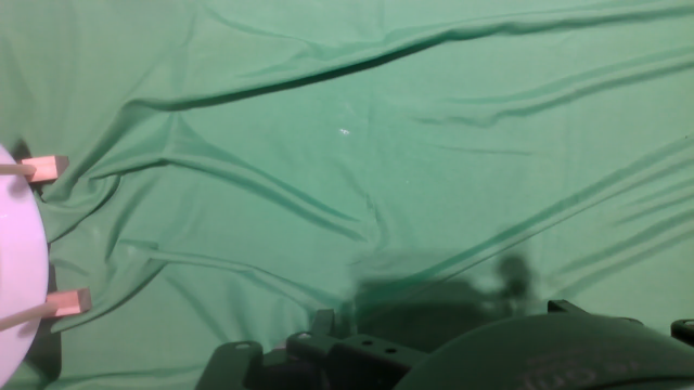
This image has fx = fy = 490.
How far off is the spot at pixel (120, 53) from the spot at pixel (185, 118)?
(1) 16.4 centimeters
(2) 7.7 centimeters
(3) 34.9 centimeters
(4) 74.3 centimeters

2

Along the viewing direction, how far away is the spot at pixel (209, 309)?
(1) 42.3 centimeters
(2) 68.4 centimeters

1

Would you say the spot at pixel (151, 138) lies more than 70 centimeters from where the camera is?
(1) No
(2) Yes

1

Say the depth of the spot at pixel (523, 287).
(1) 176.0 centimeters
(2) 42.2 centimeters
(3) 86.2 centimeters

2

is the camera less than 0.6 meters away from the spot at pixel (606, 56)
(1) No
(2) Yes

2

